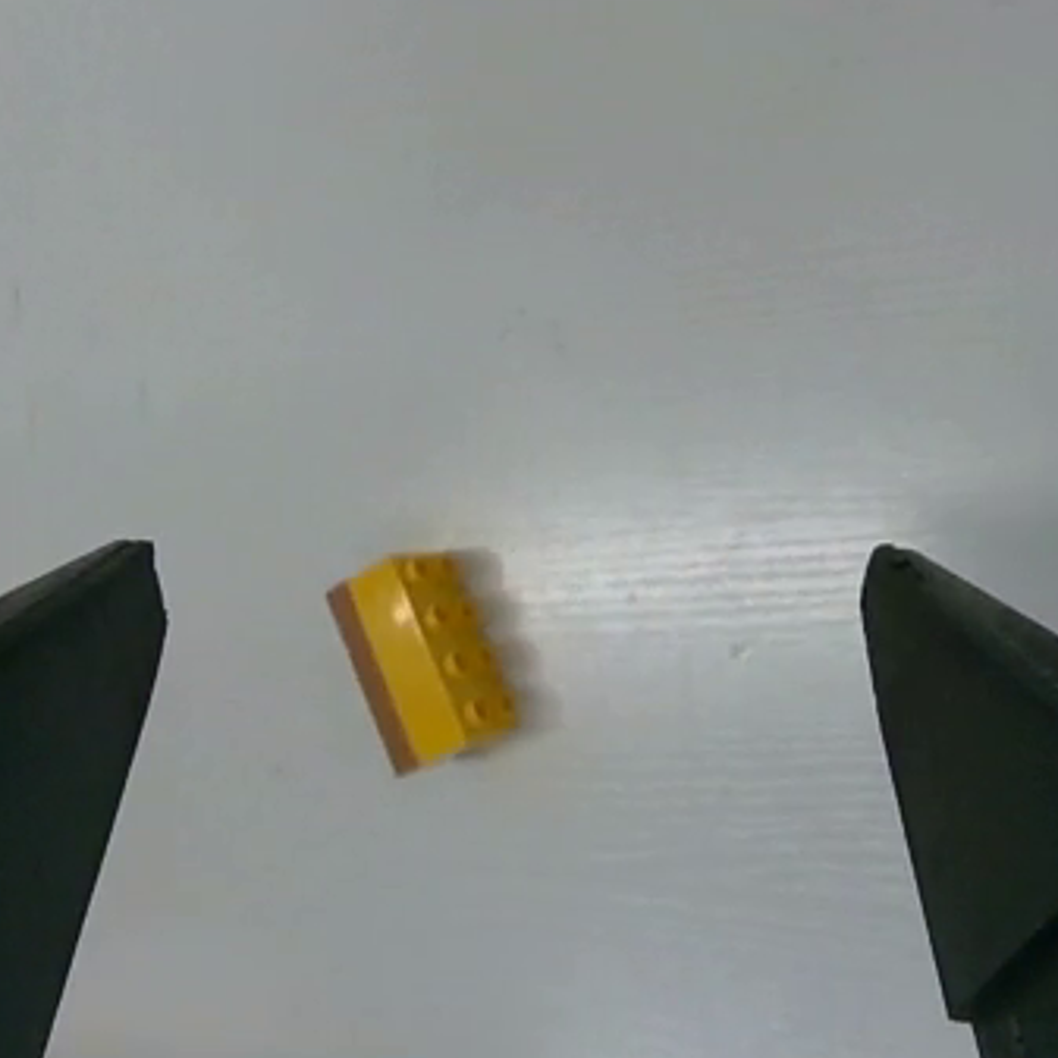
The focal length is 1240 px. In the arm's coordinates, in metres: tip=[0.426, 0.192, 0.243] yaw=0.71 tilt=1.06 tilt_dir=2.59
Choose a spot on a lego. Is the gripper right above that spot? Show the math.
Lego: at (425, 663)
Spot straight below the gripper: (921, 566)
Offset right in the image: about -0.142 m
Offset up in the image: about -0.031 m
Image right, in the arm's axes = (cos(yaw), sin(yaw)) = (cos(0.71), sin(0.71)) = (0.758, 0.652)
Image up, in the arm's axes = (-sin(yaw), cos(yaw)) = (-0.652, 0.758)
Move = offset right * image right + offset up * image up = -0.142 * (0.758, 0.652) + (-0.031) * (-0.652, 0.758) = (-0.087, -0.116) m
New position = tip + move = (0.426, 0.192) + (-0.087, -0.116) = (0.339, 0.076) m
Distance to move = sqrt((-0.087)^2 + (-0.116)^2) = 0.145 m
Lined up (within 0.02 m)? 0.145 >= 0.02, so no
